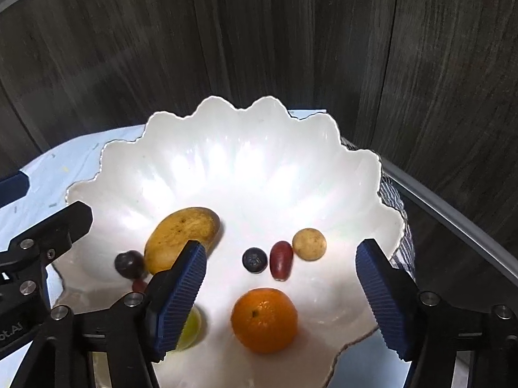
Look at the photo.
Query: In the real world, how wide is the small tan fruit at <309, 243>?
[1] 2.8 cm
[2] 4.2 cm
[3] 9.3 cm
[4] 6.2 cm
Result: 1
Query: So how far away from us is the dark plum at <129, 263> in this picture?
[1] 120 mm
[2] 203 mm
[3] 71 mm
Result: 2
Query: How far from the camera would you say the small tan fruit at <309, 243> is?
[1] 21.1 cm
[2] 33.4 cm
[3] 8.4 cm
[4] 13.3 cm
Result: 1
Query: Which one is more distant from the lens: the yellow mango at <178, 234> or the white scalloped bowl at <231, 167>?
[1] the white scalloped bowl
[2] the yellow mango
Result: 1
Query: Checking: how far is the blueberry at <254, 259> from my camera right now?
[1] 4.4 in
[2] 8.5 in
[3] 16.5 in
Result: 2
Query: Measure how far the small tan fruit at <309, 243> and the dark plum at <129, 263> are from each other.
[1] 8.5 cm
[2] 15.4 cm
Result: 2
